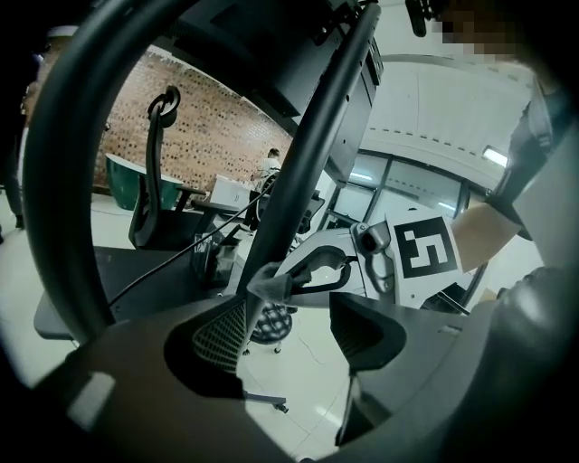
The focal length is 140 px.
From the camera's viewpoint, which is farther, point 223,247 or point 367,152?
point 367,152

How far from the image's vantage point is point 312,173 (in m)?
0.155

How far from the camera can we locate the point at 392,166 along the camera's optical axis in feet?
8.107

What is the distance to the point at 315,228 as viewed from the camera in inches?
133.70

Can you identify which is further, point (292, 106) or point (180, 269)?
point (180, 269)

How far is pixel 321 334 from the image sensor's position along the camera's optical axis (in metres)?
0.933

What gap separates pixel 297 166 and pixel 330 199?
10.983 feet

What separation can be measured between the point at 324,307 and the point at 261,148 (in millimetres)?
3538

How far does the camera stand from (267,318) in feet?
2.201

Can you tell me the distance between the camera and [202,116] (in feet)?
5.996

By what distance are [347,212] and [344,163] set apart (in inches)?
115.56

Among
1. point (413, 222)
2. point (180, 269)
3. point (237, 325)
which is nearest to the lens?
point (237, 325)

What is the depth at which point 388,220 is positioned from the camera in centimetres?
12.1

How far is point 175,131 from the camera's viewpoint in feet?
5.445

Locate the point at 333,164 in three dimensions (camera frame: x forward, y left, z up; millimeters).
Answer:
(379, -133, 195)

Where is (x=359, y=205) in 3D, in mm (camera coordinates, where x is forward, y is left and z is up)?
(2883, -1602, 525)

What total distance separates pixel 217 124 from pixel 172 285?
3067 millimetres
